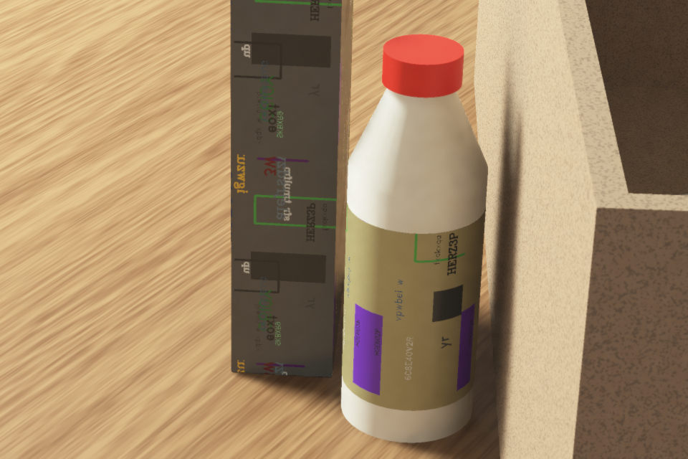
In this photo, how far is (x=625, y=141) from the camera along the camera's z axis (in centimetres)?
100.0

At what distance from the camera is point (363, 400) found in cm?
74.7

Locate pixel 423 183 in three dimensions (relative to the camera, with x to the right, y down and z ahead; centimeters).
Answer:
(2.9, -1.7, 69.8)

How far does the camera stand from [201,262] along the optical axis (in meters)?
0.876

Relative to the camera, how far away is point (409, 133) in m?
0.697

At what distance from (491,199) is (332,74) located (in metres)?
0.158

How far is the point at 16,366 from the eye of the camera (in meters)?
0.791

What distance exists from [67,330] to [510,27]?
0.230 meters

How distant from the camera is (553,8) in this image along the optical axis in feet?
1.896

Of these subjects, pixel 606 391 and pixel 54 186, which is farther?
pixel 54 186

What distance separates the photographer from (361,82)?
107.0cm

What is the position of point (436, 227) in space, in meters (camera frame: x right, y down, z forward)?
(0.034, -0.001, 0.705)

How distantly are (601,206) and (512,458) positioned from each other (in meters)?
0.250

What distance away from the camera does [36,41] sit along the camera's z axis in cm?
111.2

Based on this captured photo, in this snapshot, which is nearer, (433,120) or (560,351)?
(560,351)

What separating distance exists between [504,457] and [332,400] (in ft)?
0.287

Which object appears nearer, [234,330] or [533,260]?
[533,260]
